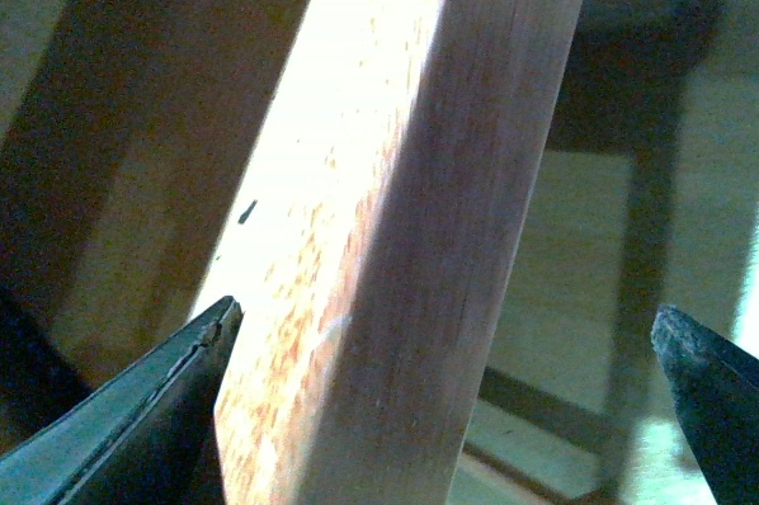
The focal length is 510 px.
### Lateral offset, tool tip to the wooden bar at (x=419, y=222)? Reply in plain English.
0.7 centimetres left, more or less.

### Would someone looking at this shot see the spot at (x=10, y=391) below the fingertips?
Yes.

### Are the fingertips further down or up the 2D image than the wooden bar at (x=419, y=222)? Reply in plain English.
In the 2D image, the fingertips appear further down.

